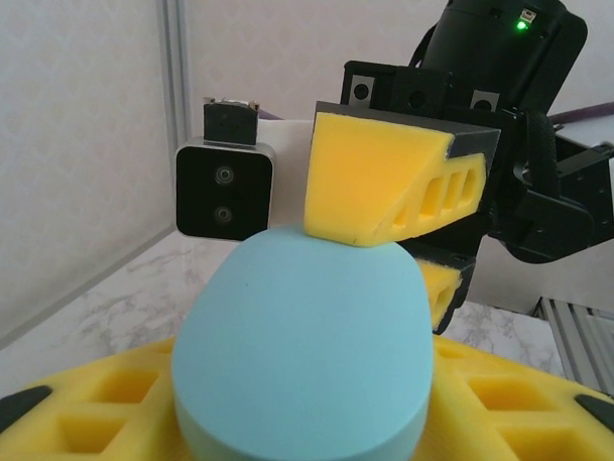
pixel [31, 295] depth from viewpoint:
567 mm.
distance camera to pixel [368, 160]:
85 mm.
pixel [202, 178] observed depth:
164 mm.
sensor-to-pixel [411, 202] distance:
85 mm.
